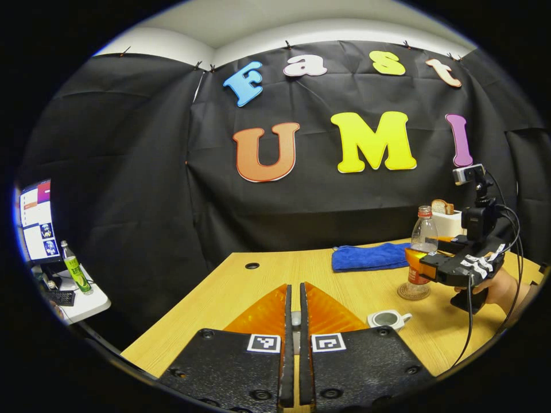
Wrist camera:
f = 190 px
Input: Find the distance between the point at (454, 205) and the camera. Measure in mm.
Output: 537 mm
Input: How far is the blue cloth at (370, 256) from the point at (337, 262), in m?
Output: 0.115 m
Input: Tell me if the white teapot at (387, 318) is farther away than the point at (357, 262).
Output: No
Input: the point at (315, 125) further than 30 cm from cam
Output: Yes
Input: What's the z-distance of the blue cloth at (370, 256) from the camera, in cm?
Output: 51.5 cm
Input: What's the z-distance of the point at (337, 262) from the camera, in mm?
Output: 528 mm
